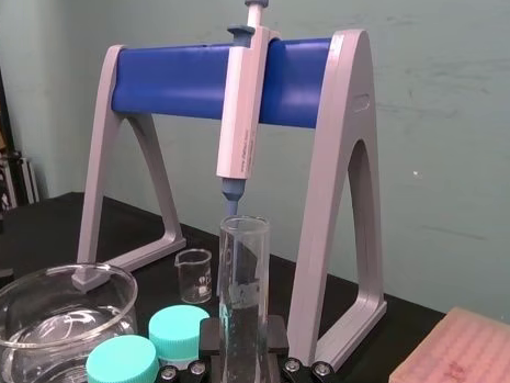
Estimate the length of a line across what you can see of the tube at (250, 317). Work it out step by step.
Real size ≈ 1.6 cm
Edges: (221, 317), (267, 317)
Apparent size = 267 - 221 = 46 px
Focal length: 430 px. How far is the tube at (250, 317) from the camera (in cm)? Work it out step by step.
Distance from the camera = focal length × real size / apparent size = 430 × 1.6 / 46 = 15.0 cm
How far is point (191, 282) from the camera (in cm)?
46.4
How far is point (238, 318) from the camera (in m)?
0.15
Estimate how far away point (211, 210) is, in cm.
104.4
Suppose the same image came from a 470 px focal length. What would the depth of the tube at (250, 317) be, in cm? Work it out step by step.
Distance from the camera = focal length × real size / apparent size = 470 × 1.6 / 46 = 16.3 cm
